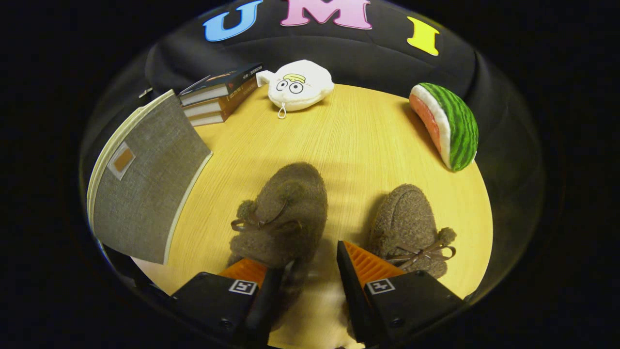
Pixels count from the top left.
How far into the scene is the wooden table at <368, 145>, counting from the camera (centimeters)? A rough figure will do. 27 centimetres
Along the camera's viewing axis, how much farther is the spot at pixel <317, 160> than the spot at pixel <226, 230> (centimeters)? A rough figure will do. 7 centimetres
Please tell me the depth of the spot at pixel <186, 128> as seen from the camera. Give it in centimeters. A rough figure will do. 18 centimetres
What's the z-distance of the spot at pixel <359, 218> from the camera (centimeters)? A rough figure will do. 20 centimetres
What's the range from the camera to the spot at pixel <438, 227> (centimeters)? A rough figure will do. 18 centimetres
ok so the spot at pixel <369, 198> and the spot at pixel <362, 89>, which one is further away from the camera in this shot The spot at pixel <362, 89>
